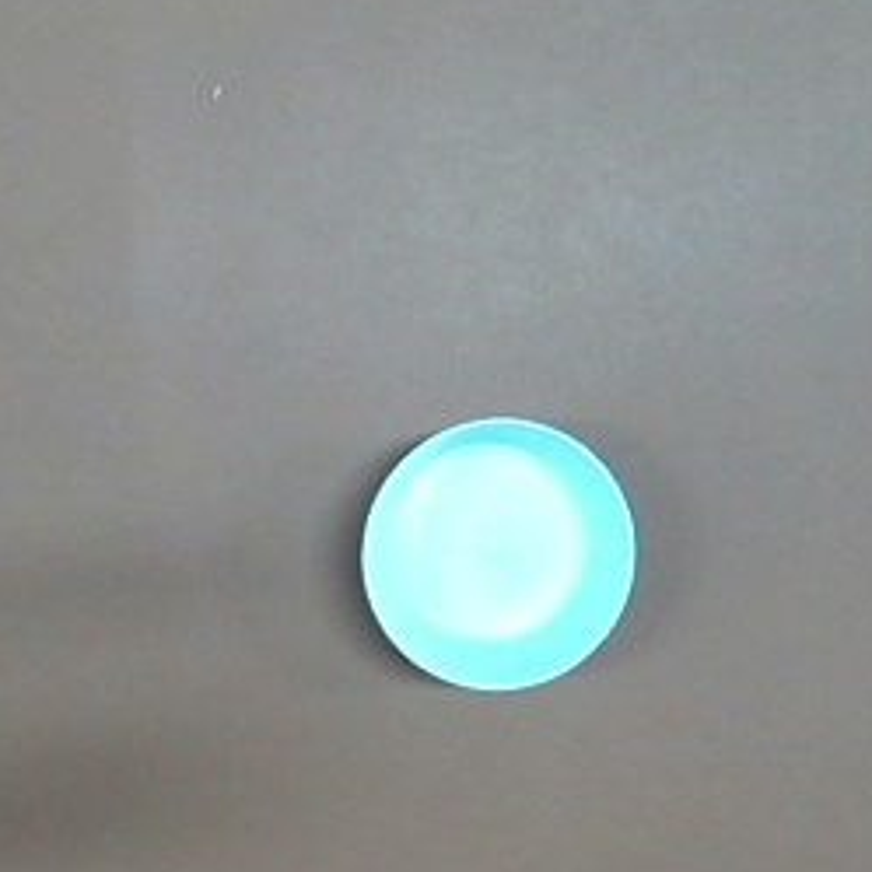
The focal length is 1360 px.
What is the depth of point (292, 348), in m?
0.617
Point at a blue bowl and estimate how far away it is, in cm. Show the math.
Position in the image: (495, 544)
Endpoints: (402, 651), (598, 455)
Span in pixels = √((598 - 402)² + (651 - 455)²) = 277 px
True span ≈ 12.3 cm
Depth = focal length × true span / span in pixels = 1360 × 12.3 / 277 = 60.4 cm
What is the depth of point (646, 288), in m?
0.614
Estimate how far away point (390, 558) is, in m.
0.610
